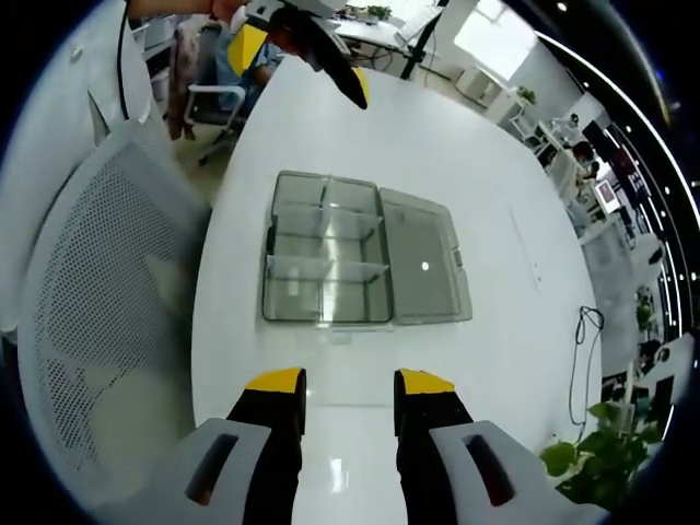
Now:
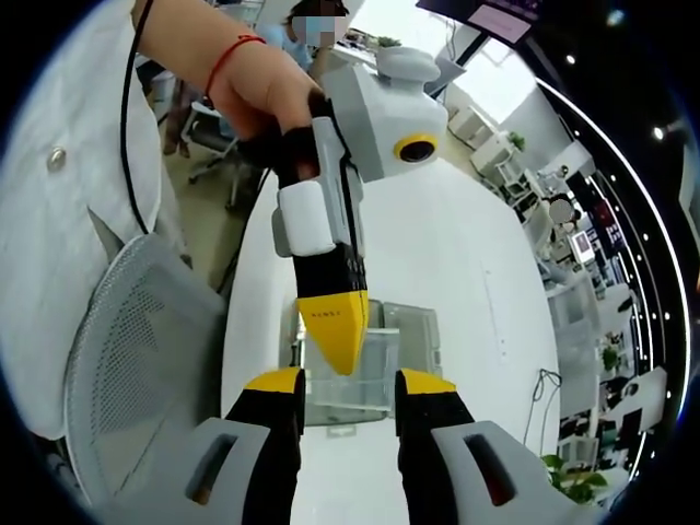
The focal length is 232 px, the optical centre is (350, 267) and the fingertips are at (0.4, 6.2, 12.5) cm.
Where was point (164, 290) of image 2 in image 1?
[142, 174]
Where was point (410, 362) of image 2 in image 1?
[423, 260]
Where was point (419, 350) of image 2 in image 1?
[433, 248]
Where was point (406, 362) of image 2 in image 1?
[418, 259]
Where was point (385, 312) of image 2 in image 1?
[384, 202]
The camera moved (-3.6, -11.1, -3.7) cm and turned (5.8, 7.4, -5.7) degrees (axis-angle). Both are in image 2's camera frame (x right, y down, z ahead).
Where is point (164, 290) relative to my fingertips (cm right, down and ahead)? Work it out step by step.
Match in image 1: (142, 174)
Lens distortion: too large to triangulate
Depth by eye ≈ 15.2 cm
Right of the camera ≈ -16.1 cm
Down from the camera ≈ 2.0 cm
Offset = (right, down, depth) − fingertips = (-16.1, 2.0, 15.2) − (0.4, 6.2, 12.5) = (-16.5, -4.2, 2.7) cm
Between the fingers? no
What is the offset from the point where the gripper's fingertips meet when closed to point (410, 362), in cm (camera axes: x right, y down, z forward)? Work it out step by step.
Match in image 1: (423, 260)
Lens distortion: too large to triangulate
Depth by eye ≈ 31.2 cm
Right of the camera ≈ 8.8 cm
Down from the camera ≈ 14.0 cm
Offset = (right, down, depth) − fingertips = (8.8, 14.0, 31.2) − (0.4, 6.2, 12.5) = (8.4, 7.8, 18.7) cm
Between the fingers? no
